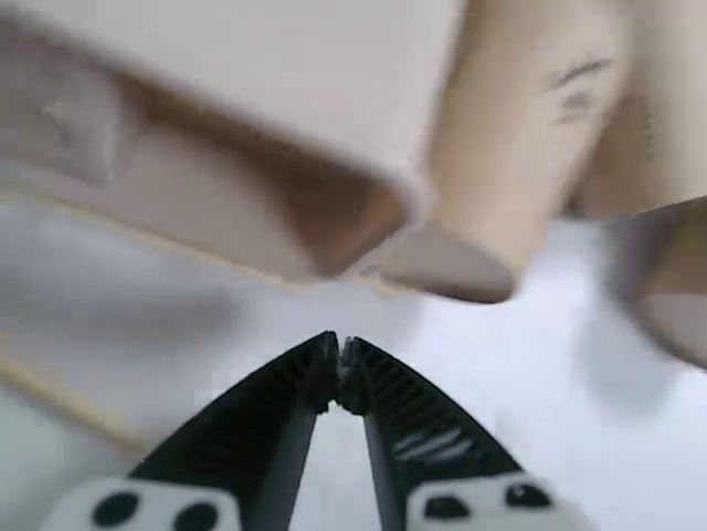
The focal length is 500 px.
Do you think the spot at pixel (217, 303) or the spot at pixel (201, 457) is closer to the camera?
spot at pixel (201, 457)
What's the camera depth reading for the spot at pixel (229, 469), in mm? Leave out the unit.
82
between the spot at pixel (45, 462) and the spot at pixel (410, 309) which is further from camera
spot at pixel (410, 309)
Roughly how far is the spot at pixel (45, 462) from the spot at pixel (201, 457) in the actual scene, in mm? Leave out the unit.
81
